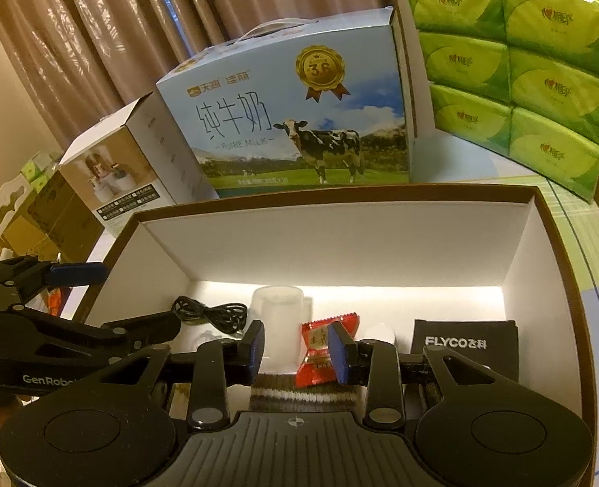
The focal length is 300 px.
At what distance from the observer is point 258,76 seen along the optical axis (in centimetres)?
26.8

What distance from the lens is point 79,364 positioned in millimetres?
92

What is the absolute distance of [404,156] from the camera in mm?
294

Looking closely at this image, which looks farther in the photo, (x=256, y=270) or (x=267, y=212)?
(x=256, y=270)

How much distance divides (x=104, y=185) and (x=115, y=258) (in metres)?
0.164

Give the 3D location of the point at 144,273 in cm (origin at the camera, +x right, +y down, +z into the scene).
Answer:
(-15.6, 2.9, 27.5)

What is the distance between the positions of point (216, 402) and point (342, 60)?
271 millimetres

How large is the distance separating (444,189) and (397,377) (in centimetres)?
14.2

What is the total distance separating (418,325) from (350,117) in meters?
0.202

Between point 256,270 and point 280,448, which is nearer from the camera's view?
point 280,448

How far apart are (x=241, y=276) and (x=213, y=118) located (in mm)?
186

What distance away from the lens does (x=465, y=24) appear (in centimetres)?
23.9

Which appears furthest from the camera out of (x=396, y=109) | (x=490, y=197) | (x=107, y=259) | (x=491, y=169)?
(x=491, y=169)

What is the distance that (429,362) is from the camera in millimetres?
77

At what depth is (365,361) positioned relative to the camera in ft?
0.307

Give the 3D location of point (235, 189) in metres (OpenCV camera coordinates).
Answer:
(-0.088, -0.075, 0.409)

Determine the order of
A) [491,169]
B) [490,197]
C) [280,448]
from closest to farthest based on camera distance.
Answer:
1. [280,448]
2. [490,197]
3. [491,169]

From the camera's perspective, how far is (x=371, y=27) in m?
0.201

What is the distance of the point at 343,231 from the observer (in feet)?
0.728

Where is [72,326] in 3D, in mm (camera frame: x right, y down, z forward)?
(-110, 39, 112)

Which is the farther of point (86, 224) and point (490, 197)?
point (86, 224)

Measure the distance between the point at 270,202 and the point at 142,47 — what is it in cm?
123.8

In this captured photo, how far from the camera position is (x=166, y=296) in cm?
30.3
